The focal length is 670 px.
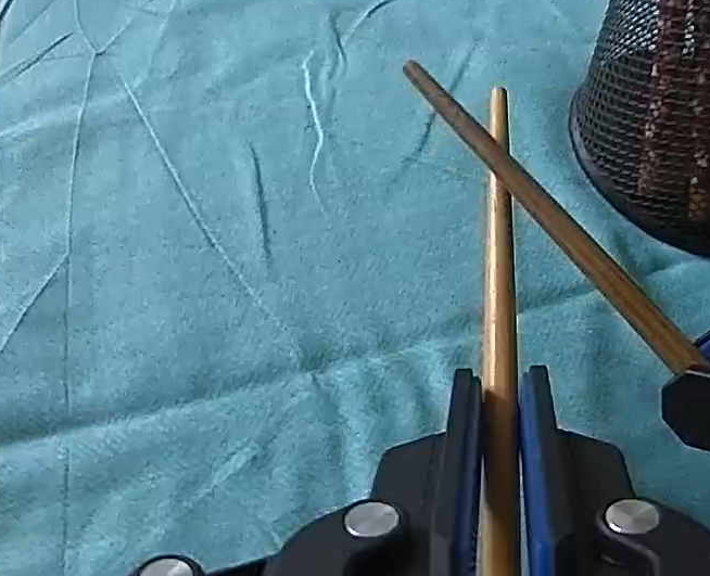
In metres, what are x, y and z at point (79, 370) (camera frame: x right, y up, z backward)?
(-0.066, -0.020, -0.150)

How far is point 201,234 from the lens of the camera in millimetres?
169

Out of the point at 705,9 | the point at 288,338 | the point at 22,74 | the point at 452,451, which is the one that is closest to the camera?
the point at 452,451

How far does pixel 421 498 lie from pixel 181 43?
17.1 cm

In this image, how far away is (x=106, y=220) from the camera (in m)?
0.171

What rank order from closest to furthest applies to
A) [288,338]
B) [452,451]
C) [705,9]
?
1. [452,451]
2. [705,9]
3. [288,338]

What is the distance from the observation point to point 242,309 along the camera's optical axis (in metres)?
0.158

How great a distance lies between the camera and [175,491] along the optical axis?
5.36 inches

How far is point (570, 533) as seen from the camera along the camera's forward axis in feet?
0.261

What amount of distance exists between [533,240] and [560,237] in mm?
22

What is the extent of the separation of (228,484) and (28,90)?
143 millimetres

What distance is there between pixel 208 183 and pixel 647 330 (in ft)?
0.384

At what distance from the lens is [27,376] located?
0.148m

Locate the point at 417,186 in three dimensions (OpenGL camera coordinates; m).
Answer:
(0.016, 0.027, -0.176)

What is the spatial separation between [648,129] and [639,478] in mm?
86

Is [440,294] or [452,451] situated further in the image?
[440,294]

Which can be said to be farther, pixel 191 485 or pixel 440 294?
pixel 440 294

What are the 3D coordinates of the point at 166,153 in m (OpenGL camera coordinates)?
(-0.054, 0.037, -0.183)

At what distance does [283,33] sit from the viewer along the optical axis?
0.208 m

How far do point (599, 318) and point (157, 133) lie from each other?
0.434 ft

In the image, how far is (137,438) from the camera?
142 mm

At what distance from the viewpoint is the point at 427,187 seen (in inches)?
6.95
